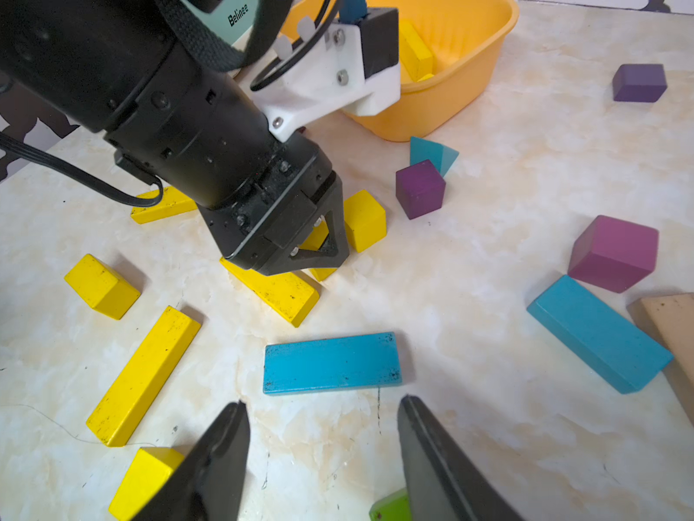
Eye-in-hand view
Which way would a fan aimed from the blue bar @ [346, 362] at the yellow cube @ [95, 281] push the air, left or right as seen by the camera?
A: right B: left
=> B
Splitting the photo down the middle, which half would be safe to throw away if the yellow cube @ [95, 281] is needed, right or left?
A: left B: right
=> B
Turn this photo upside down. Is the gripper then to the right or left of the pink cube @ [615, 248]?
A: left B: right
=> B
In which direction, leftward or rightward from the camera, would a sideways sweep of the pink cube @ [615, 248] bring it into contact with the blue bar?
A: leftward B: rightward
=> A
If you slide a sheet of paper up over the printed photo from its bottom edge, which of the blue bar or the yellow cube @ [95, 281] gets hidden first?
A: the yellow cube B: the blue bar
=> B
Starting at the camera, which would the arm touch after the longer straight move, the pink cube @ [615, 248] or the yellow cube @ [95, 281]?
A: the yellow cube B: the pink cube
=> A
